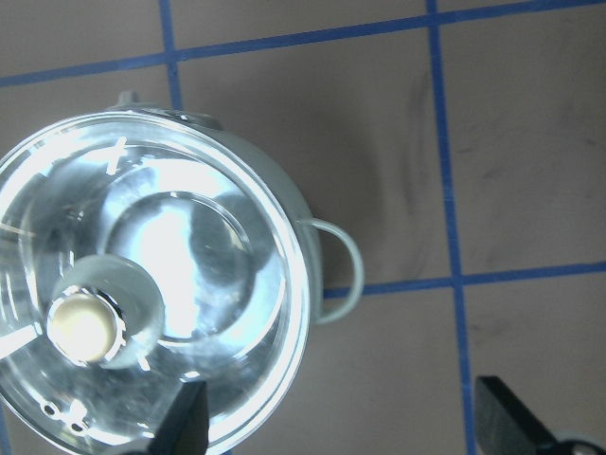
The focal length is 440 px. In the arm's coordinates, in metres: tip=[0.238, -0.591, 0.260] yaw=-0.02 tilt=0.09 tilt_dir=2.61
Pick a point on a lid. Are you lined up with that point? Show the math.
Lid: pixel (208, 236)
Going straight down, the gripper lands at: (339, 274)
Error right in the image ~ -0.112 m
Error up in the image ~ 0.042 m
Image right, in the arm's axes = (cos(yaw), sin(yaw)) = (cos(-0.02), sin(-0.02)) = (1.000, -0.020)
Image up, in the arm's axes = (-sin(yaw), cos(yaw)) = (0.020, 1.000)
Move = error right * image right + error up * image up = -0.112 * (1.000, -0.020) + 0.042 * (0.020, 1.000) = (-0.111, 0.044) m
Target = tip + move = (0.238, -0.591) + (-0.111, 0.044) = (0.127, -0.547) m
Distance to move = sqrt((-0.111)**2 + 0.044**2) = 0.119 m
Lined up (within 0.02 m)? 0.119 >= 0.02, so no
